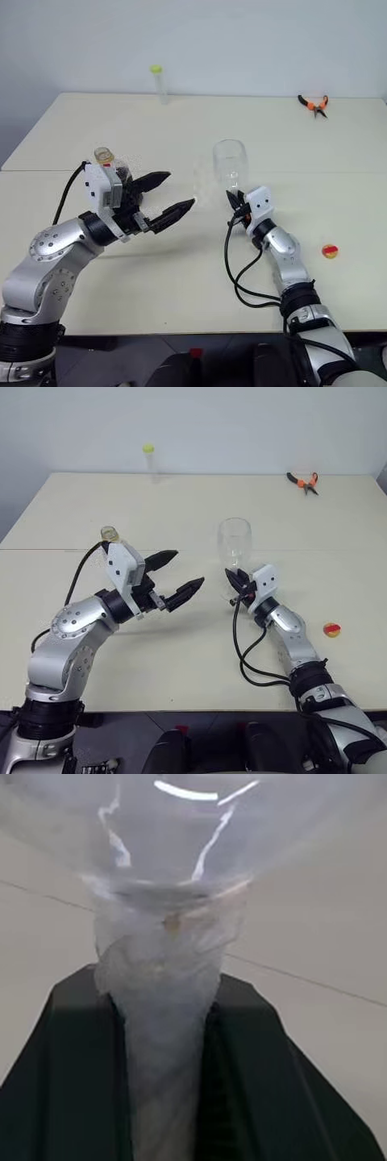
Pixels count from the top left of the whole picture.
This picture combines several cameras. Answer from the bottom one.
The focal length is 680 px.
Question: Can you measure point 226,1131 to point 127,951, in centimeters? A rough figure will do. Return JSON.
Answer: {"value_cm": 2}

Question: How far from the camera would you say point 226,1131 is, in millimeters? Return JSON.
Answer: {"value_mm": 69}

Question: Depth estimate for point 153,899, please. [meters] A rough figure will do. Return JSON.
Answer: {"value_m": 0.07}

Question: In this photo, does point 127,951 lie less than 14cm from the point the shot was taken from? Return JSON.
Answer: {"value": true}

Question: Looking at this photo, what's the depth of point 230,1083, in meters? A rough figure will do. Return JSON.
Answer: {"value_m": 0.07}

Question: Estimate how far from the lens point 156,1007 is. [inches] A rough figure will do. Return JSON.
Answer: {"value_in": 3}

